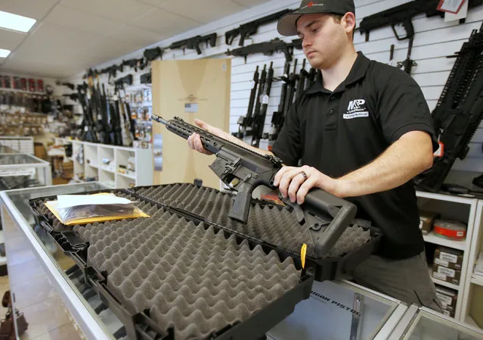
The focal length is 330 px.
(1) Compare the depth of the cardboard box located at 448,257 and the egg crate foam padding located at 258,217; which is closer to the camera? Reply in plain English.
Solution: That would be the egg crate foam padding.
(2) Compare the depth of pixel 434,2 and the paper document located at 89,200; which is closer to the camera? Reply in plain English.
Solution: That would be the paper document located at 89,200.
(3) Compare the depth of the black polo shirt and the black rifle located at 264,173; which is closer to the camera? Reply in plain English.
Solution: That would be the black rifle.
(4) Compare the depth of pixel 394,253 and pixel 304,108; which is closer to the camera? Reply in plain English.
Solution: That would be pixel 394,253.
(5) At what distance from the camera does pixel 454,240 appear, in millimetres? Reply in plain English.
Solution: 1656 millimetres, roughly.
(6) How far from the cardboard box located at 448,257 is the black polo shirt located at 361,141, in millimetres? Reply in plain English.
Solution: About 991 millimetres apart.
